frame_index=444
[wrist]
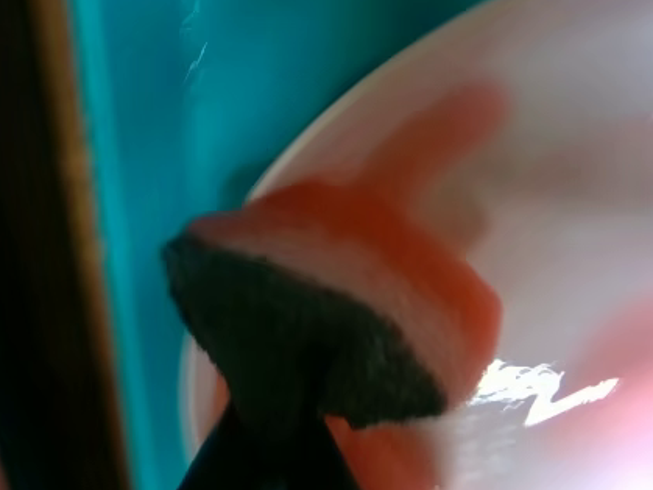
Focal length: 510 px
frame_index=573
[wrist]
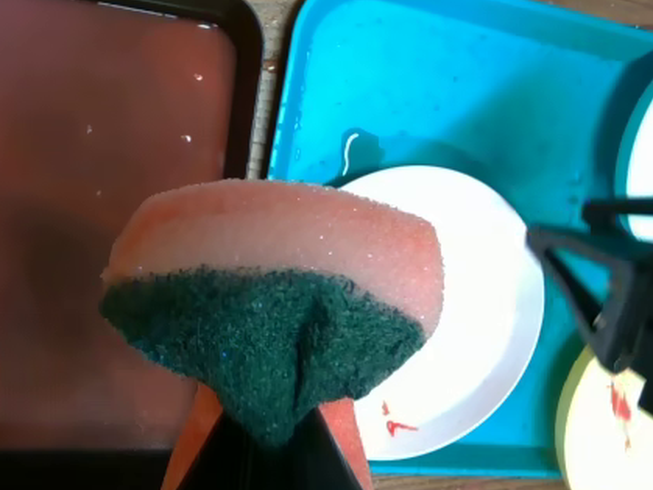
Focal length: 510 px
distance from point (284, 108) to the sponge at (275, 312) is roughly nine inches
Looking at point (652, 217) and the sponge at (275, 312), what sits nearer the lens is the sponge at (275, 312).
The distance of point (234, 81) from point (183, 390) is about seven inches.
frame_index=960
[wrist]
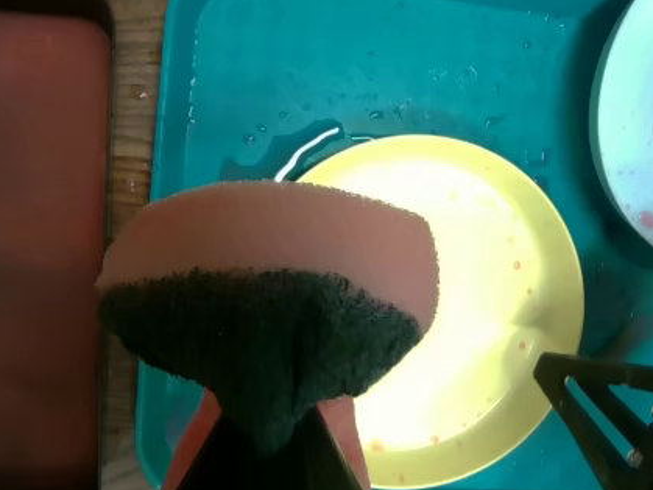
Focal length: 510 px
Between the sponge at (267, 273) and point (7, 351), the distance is ten inches.
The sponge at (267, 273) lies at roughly three inches from the camera.
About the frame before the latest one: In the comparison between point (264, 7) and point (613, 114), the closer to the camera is point (264, 7).
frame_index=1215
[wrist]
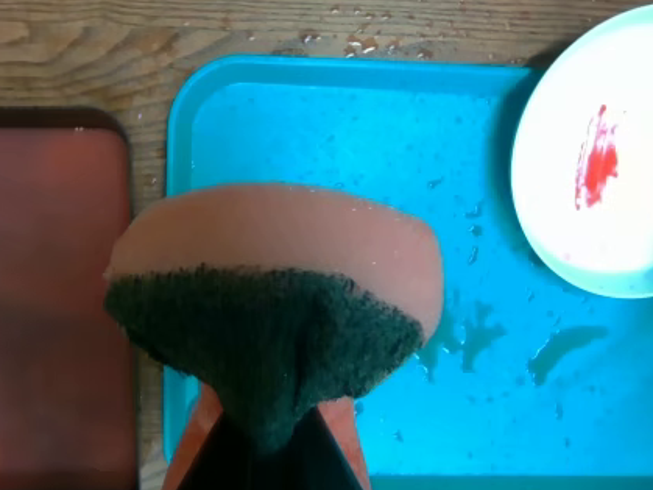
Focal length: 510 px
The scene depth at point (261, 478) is three inches.
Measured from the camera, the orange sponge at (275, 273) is three inches away.
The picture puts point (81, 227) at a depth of thirteen inches.
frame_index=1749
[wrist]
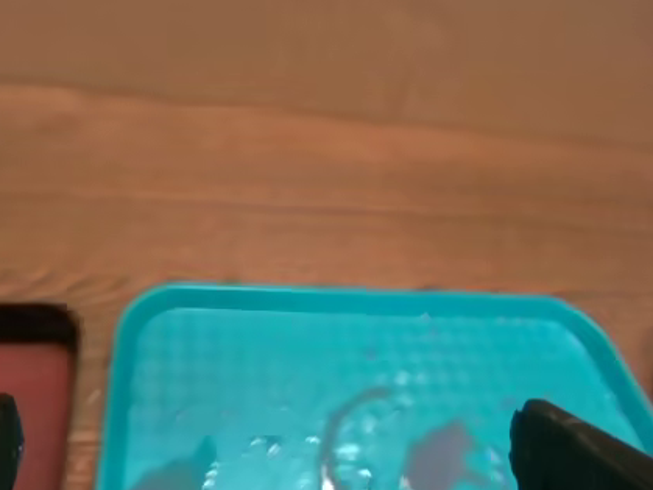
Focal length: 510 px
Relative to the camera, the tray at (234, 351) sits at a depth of fifteen inches.
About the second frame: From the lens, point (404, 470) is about fourteen inches away.
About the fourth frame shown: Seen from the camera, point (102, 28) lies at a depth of twelve inches.
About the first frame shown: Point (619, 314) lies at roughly four inches from the camera.
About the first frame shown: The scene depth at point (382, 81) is four inches.
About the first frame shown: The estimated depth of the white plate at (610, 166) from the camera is four inches.
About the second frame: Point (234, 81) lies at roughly eleven inches from the camera.
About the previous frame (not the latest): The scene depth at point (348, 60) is thirteen inches.
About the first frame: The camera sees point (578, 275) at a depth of four inches.
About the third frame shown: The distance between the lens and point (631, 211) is twelve inches.
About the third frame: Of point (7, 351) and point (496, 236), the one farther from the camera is point (496, 236).
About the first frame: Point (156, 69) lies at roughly four inches from the camera.
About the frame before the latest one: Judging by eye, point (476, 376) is fifteen inches from the camera.
